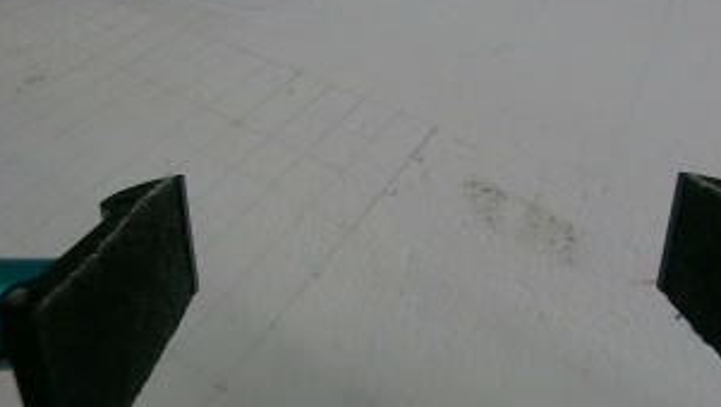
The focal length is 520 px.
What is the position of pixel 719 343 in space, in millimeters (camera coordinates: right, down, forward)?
(58, 23, 83)

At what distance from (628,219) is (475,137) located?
0.07 metres

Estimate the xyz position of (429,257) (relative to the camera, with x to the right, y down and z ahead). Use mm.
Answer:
(25, 19, 189)

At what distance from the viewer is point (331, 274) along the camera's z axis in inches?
7.22

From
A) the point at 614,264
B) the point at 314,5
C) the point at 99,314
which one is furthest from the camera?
the point at 314,5

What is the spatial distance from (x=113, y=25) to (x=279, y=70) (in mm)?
108

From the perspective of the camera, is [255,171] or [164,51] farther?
[164,51]

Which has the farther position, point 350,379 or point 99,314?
point 350,379

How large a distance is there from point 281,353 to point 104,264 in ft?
0.34

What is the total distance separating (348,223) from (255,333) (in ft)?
0.18

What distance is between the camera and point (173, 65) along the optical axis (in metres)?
0.27

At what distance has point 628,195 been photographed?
0.21m

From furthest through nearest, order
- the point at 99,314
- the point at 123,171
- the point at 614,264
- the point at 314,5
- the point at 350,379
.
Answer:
the point at 314,5
the point at 123,171
the point at 614,264
the point at 350,379
the point at 99,314

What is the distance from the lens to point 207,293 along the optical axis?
0.18 m

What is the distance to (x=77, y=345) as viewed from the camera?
0.205 feet

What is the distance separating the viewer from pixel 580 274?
0.18m

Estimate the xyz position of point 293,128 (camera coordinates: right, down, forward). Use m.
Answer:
(-0.030, -0.034, 0.236)

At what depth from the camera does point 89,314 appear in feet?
0.21

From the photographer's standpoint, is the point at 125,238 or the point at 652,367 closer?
the point at 125,238

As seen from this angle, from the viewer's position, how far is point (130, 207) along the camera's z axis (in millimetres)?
77

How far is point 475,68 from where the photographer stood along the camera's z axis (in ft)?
0.89

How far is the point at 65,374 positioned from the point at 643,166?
0.23 m

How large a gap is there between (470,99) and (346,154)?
0.07 metres
